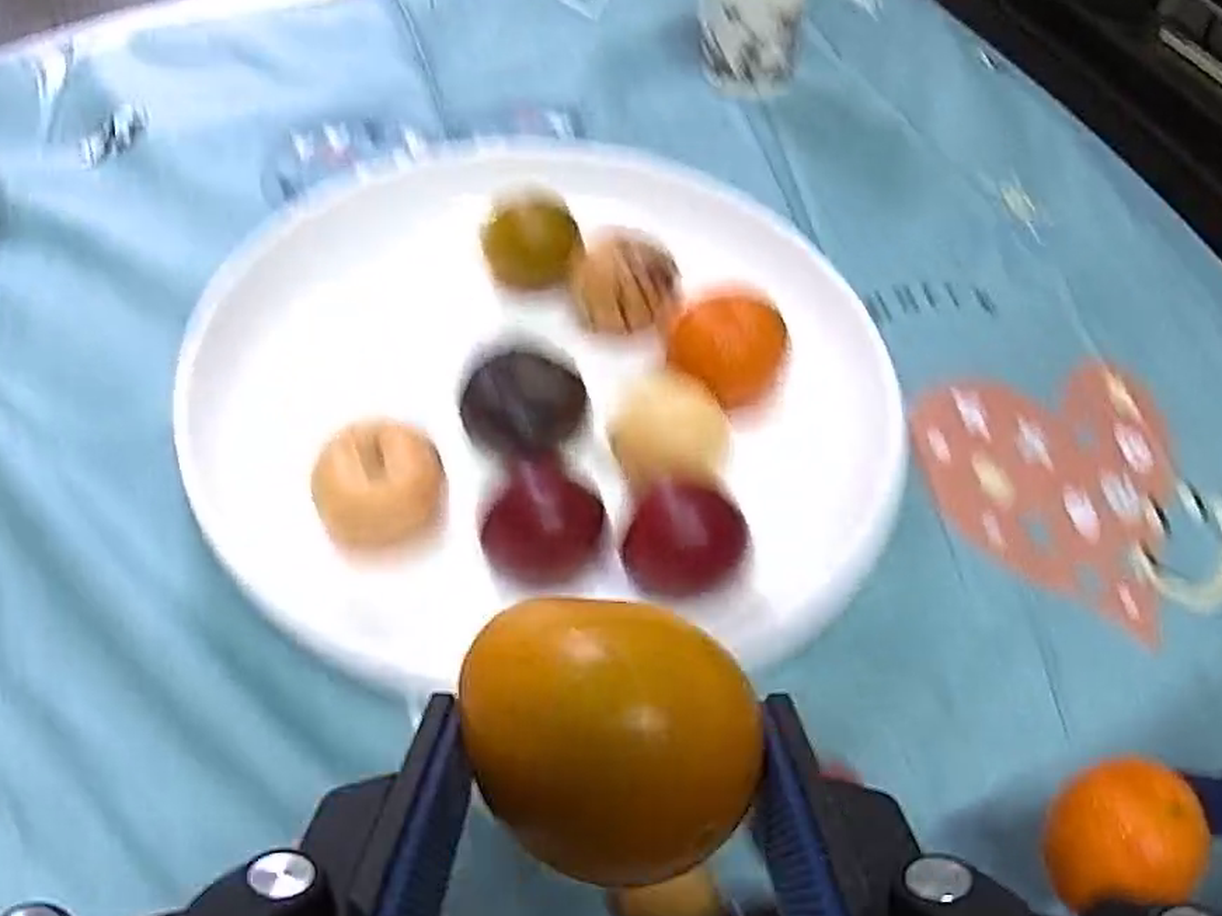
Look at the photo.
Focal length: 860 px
Planning a pinch grasp: is the large yellow-orange fruit narrower than the 8cm finger gap? Write 1 for yes and 0 for no. 1
Let me know the depth of the large yellow-orange fruit. I need it in cm. Just the number. 9.8
How far is the white plate from me, looking through this camera? I need it in cm. Just the number. 26.4
Let me check the distance from the white plate located at x=271, y=504 to the large yellow-orange fruit located at x=611, y=738. I need it in cm. Just the number. 20.0
